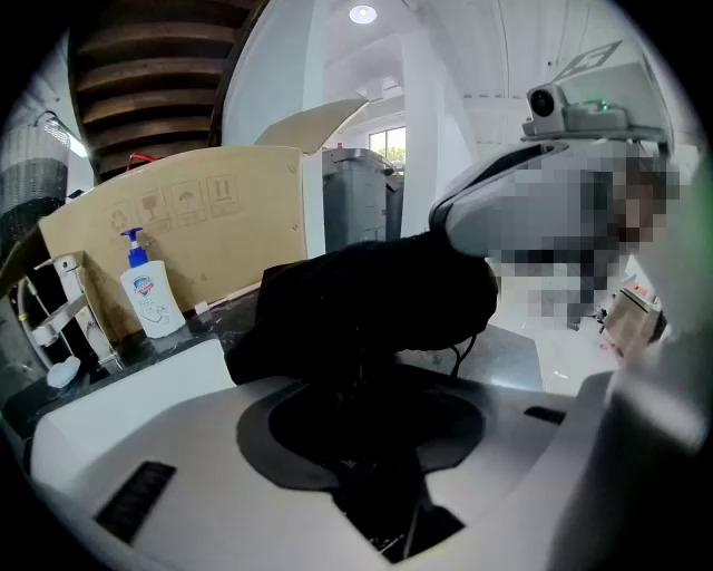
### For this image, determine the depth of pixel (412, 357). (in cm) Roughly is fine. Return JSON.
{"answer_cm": 18}

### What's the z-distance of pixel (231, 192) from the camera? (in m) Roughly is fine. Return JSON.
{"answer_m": 0.23}

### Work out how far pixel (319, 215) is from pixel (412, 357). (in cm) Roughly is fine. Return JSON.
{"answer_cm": 63}

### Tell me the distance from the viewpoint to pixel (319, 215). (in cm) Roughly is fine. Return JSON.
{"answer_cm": 65}

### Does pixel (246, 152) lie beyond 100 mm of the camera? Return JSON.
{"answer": true}

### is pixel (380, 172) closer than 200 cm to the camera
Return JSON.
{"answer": true}

